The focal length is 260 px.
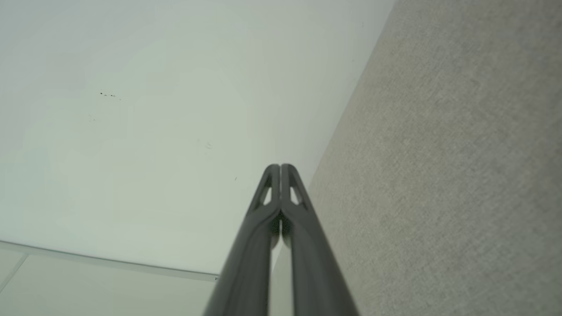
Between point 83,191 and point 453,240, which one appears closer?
point 453,240

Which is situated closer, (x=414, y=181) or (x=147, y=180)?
(x=414, y=181)

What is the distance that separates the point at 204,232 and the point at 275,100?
58.0 centimetres

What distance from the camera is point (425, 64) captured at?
9.15 inches

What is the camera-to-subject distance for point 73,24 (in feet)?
1.703

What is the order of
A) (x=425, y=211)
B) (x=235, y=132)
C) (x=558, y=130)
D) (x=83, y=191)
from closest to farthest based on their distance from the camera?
(x=558, y=130)
(x=425, y=211)
(x=235, y=132)
(x=83, y=191)

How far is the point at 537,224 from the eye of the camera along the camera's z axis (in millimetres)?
122

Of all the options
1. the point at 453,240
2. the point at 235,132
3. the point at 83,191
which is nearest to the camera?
the point at 453,240

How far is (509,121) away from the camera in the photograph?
14.5cm

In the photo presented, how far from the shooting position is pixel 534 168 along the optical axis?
128 millimetres

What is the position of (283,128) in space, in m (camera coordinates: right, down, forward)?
(0.005, -0.076, 0.660)

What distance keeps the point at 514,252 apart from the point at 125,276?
115.4 cm

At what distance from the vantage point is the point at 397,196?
0.230 metres

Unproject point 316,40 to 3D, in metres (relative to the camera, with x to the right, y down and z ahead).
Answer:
(0.074, -0.245, 0.533)

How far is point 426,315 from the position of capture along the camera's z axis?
175 millimetres

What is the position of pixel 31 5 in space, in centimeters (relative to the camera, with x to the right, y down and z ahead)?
(-51.4, -31.5, 49.3)

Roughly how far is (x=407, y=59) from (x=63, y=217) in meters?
1.090

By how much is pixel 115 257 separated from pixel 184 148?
63.2 centimetres

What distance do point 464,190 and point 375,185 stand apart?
0.107 m

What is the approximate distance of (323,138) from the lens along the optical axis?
0.672 metres

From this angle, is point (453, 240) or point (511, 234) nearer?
point (511, 234)

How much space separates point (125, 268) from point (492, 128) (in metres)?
1.184

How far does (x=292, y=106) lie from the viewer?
62.3 centimetres
